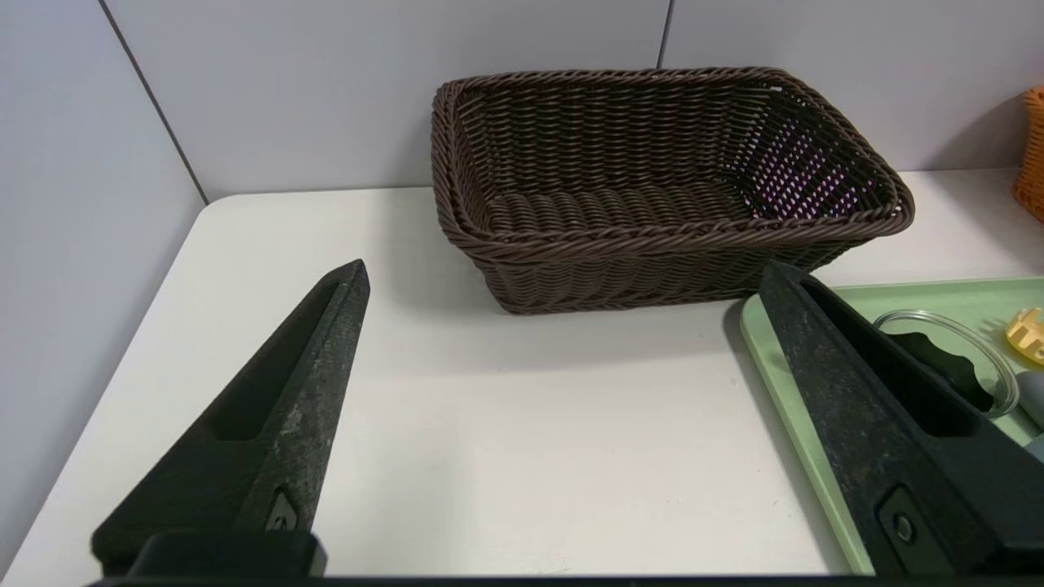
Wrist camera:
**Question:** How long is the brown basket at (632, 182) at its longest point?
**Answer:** 298 mm

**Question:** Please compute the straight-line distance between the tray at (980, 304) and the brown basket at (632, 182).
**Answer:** 279 mm

